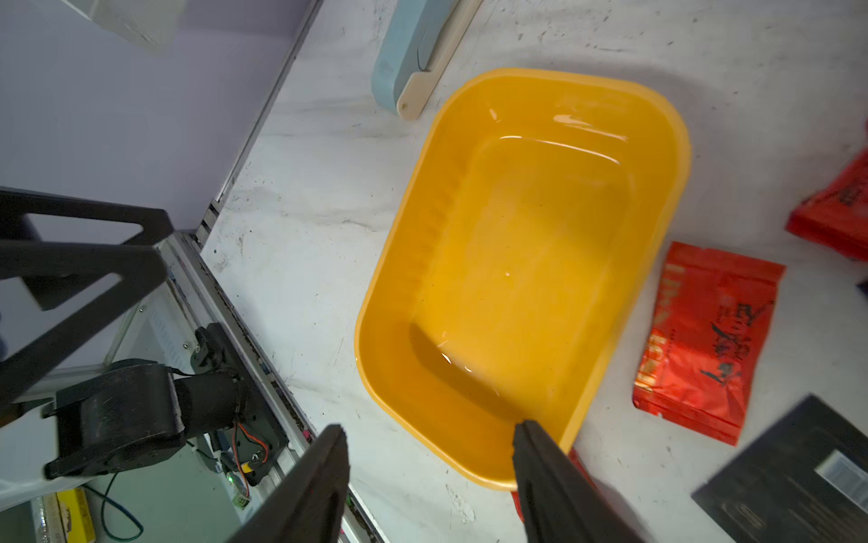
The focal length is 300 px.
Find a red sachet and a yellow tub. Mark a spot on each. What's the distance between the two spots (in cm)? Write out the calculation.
Red sachet: at (719, 287), depth: about 19.1 cm
Yellow tub: at (549, 176), depth: about 24.8 cm
Gap across the image: about 11.6 cm
Depth gap = 24.8 - 19.1 = 5.7 cm
Total distance = sqrt(gap across the image^2 + depth gap^2) = sqrt(11.6^2 + 5.7^2) = 12.9 cm
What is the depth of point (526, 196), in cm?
25.4
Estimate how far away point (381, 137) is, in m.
0.338
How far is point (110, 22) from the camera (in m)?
0.253
